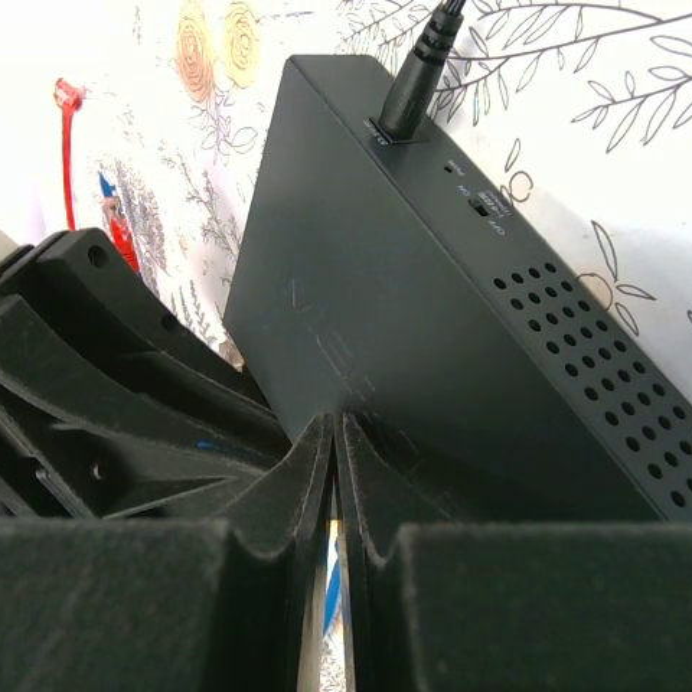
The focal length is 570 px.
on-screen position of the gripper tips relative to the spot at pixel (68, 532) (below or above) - Above.
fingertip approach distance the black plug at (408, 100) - 32 millimeters.
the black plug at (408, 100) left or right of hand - Right.
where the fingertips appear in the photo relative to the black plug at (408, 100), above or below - Below.
